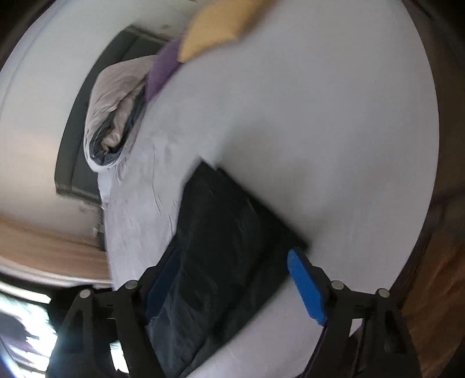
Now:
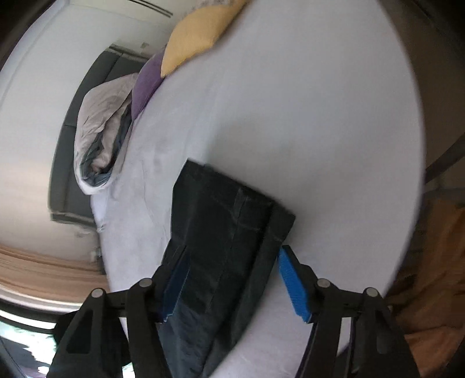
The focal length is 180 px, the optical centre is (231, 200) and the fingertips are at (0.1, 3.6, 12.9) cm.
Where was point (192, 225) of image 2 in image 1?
[197, 227]
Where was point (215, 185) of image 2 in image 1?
[223, 191]
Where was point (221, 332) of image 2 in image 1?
[215, 331]
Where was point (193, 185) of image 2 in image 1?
[203, 188]
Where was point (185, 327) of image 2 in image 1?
[181, 320]
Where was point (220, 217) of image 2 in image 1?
[226, 222]
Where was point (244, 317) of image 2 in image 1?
[242, 317]
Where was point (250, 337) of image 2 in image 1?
[242, 336]
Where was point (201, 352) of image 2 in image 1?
[193, 344]
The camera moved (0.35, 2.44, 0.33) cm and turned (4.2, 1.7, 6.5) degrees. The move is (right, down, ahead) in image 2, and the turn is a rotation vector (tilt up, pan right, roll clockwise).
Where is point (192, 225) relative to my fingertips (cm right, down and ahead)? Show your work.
Same point in image 1: (197, 227)
Lens distortion: small
Without the rotation = (197, 227) rotated by (-4.2, -1.7, -6.5) degrees = (195, 245)
Parallax in y = 245 − 225 = 20 px
Pixels from centre = 245 − 200 = 45 px
Depth = (focal length × move down − pixels from centre × move ahead) ÷ parallax = (180 × 2.44 − 45 × 0.33) ÷ 20 = (439.2 − 14.85) ÷ 20 = 424.35 ÷ 20 = 21.2 cm
Right of the camera = (x − centre x) × depth ÷ focal length = (192 − 231) × 21.2 ÷ 180 = -4.6 cm
Down from the camera = (y − centre y) × depth ÷ focal length = (225 − 200) × 21.2 ÷ 180 = 2.9 cm
From the fingertips = (right, down, depth) − fingertips = (-4.6, 2.9, 21.2) − (0.1, 3.6, 12.9) = (-4.7, -0.7, 8.3) cm
Between the fingers? no
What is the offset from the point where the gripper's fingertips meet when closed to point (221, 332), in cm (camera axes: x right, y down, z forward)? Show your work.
Same point in image 1: (215, 331)
Lens distortion: too large to triangulate
Depth by eye ≈ 17.3 cm
Right of the camera ≈ -1.2 cm
Down from the camera ≈ 15.8 cm
From the fingertips = (right, down, depth) − fingertips = (-1.2, 15.8, 17.3) − (0.1, 3.6, 12.9) = (-1.3, 12.2, 4.4) cm
Between the fingers? no
